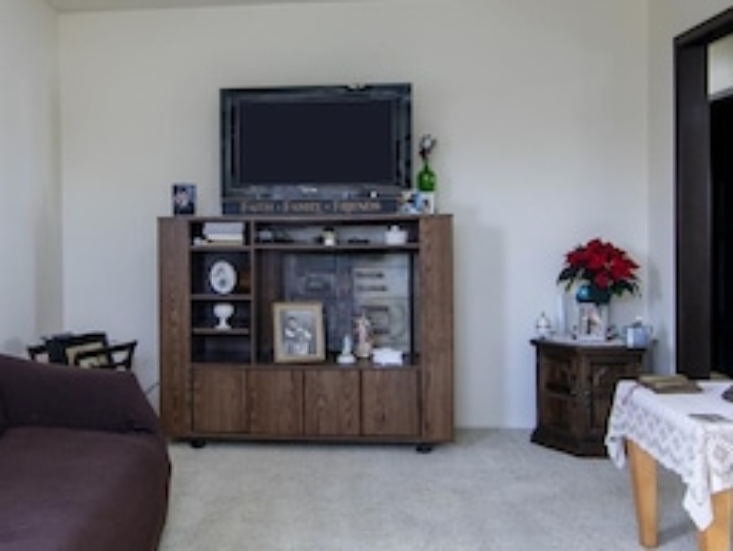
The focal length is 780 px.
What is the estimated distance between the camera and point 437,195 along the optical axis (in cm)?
465

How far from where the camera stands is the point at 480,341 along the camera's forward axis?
4736 millimetres

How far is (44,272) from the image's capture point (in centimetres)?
425

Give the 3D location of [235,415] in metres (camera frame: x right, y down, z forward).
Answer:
(-0.74, 0.75, 4.22)

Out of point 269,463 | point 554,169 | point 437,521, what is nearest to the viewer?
point 437,521

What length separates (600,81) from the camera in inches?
184

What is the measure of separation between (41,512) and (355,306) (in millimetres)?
2746

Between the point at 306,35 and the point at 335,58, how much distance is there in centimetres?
22

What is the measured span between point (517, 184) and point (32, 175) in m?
2.76

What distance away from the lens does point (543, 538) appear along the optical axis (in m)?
3.18

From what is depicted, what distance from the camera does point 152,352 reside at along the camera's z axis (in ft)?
15.3

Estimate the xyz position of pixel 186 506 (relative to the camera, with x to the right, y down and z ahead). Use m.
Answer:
(-0.79, 0.99, 3.33)

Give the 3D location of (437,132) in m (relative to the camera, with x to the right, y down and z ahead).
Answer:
(0.38, -0.84, 4.62)

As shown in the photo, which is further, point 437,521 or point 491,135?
point 491,135

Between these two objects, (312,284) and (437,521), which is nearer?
(437,521)

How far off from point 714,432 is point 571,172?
239 cm

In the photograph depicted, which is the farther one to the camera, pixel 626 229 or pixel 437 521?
pixel 626 229

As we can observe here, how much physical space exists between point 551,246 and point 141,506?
3.00 meters

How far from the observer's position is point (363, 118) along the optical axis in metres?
4.37

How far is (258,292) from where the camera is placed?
442 cm

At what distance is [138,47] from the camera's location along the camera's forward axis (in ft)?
14.8

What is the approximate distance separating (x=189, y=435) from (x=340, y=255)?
133 cm

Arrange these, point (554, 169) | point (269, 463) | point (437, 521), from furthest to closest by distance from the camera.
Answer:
point (554, 169) → point (269, 463) → point (437, 521)
